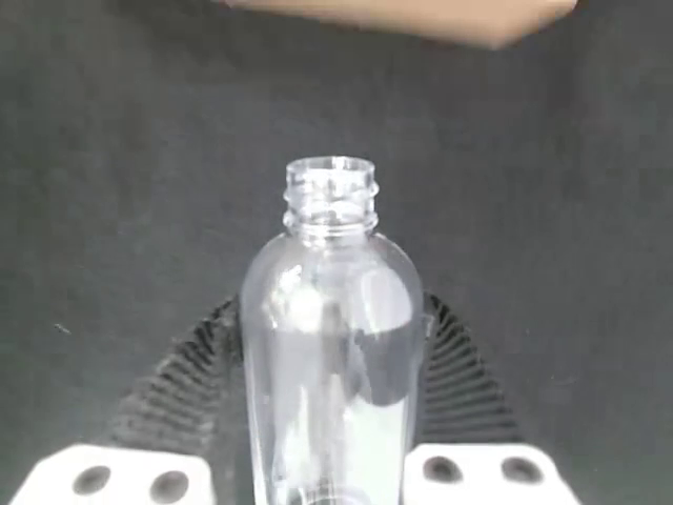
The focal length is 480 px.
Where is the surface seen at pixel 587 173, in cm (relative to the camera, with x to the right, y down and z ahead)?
(11.1, -3.3, 20.6)

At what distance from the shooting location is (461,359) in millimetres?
102

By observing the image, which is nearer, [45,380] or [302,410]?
[302,410]

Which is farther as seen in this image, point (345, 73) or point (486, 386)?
point (345, 73)

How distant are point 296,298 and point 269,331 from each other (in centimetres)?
1.0

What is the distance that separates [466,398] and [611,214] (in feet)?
0.521

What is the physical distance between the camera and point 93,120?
0.182 meters

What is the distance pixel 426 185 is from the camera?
20.0 cm

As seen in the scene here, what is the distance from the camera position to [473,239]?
8.07 inches

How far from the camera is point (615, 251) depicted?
213mm

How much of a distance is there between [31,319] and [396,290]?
161 millimetres

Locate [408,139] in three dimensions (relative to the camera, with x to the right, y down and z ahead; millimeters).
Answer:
(32, -45, 196)

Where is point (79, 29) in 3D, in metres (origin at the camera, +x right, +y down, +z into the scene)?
(-0.092, -0.081, 0.176)

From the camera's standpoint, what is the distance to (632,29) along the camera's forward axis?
200mm

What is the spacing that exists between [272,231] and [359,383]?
0.336 ft

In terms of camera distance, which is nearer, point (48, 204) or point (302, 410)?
point (302, 410)

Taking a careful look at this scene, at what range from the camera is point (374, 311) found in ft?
0.349

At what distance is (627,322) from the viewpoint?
0.218 m

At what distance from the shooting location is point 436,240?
0.668ft

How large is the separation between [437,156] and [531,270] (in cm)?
6.6

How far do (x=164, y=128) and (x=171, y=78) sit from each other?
0.063ft
